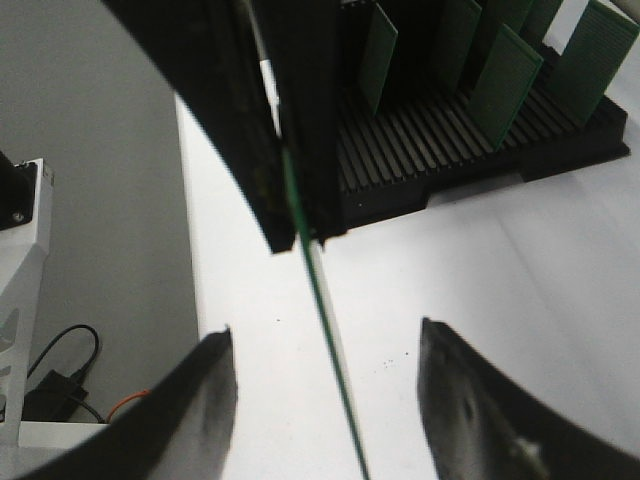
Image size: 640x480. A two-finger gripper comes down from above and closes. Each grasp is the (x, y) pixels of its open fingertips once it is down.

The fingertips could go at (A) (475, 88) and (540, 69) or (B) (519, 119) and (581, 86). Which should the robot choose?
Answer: A

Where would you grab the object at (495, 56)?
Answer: [[476, 54], [539, 111]]

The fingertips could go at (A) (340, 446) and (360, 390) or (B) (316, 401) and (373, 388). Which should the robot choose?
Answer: B

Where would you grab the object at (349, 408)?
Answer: [[327, 408], [366, 395]]

